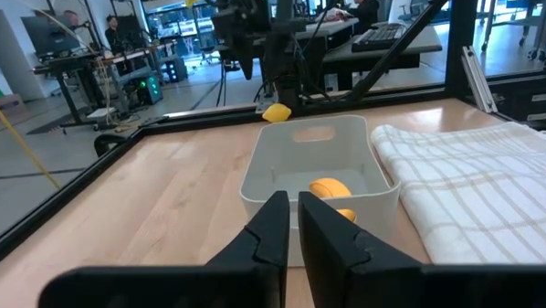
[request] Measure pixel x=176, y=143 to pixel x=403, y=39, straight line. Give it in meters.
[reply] About 0.528 meters
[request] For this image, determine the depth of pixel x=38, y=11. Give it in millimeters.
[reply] About 3378 millimeters
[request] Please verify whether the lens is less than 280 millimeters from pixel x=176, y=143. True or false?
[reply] False
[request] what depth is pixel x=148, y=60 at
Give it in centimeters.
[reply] About 447.9 centimeters
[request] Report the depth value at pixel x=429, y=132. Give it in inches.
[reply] About 20.2 inches
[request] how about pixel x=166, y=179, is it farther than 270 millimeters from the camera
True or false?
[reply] True
